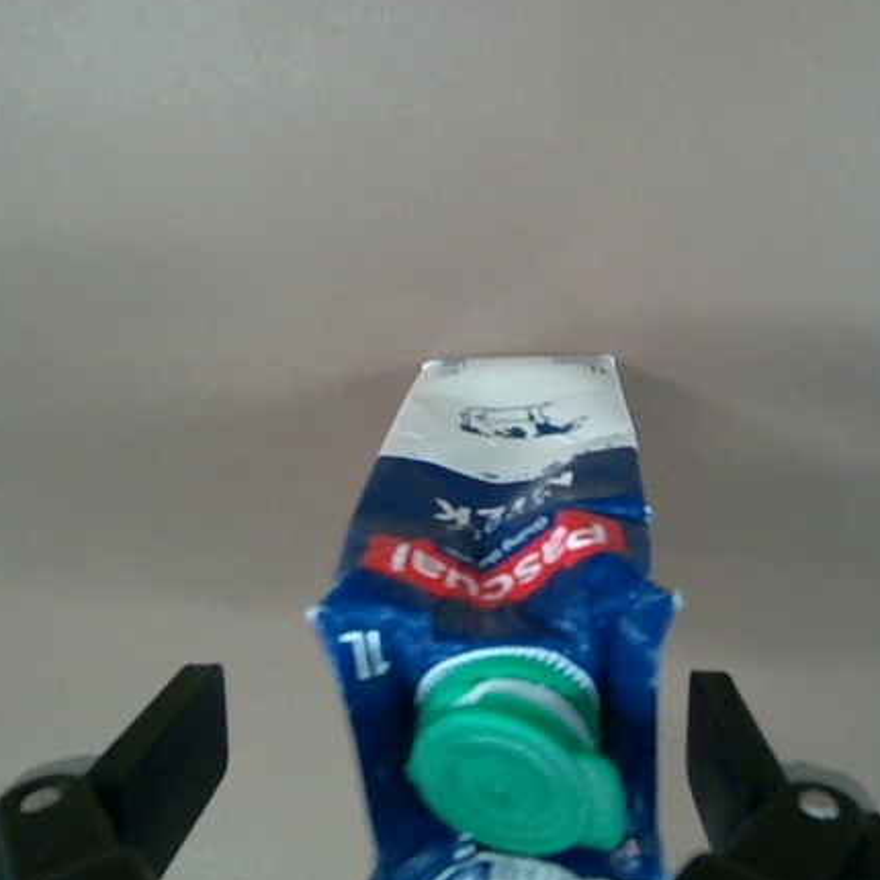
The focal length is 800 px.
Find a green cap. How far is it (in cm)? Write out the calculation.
Location: (508, 766)
Edge pixels: (409, 762), (596, 744)
Span in the image = √((596 - 409)² + (762 - 744)²) = 188 px
Physical span ≈ 3.0 cm
Depth = focal length · physical span / span in the image = 800 · 3.0 / 188 = 12.8 cm
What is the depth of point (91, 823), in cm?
10.3
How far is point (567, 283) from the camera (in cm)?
30.0
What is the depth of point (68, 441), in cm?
32.7
